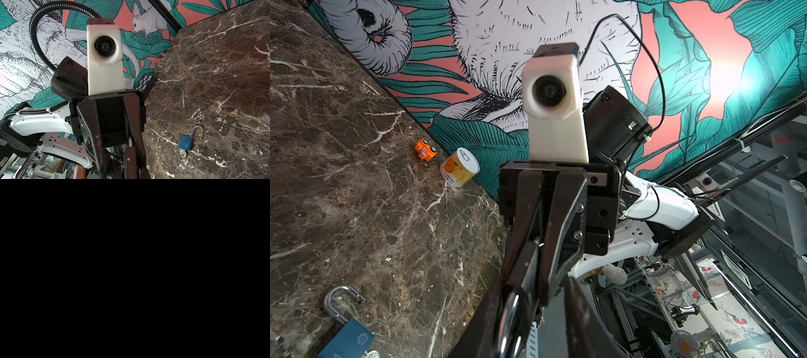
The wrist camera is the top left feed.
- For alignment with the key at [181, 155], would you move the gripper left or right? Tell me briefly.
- Relative to my fingers, the key at [181, 155] is on my right.
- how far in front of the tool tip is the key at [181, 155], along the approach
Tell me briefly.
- The approach-axis offset between the TCP and the key at [181, 155] is 7.1 in.
